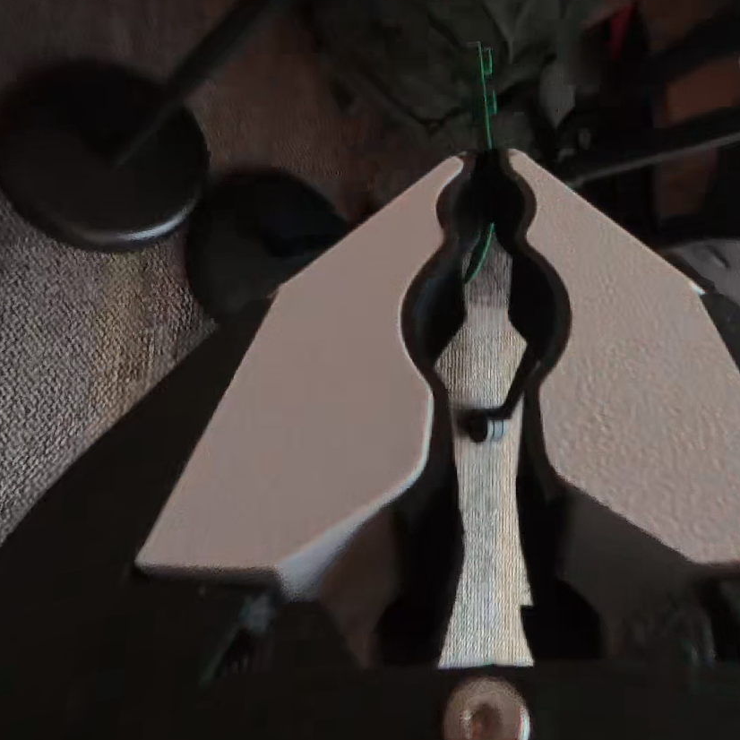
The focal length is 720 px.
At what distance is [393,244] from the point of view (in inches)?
4.15

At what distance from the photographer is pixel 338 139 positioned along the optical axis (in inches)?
45.38

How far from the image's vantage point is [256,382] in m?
0.089

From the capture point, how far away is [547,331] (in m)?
0.092

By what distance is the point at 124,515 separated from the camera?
0.256ft

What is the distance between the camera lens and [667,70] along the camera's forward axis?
2.444 ft

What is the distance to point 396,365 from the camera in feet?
0.287

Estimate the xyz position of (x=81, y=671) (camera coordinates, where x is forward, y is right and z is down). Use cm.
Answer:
(6.8, -2.1, 2.2)

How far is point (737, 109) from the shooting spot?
1.440 ft

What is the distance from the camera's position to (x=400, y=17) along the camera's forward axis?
0.737m
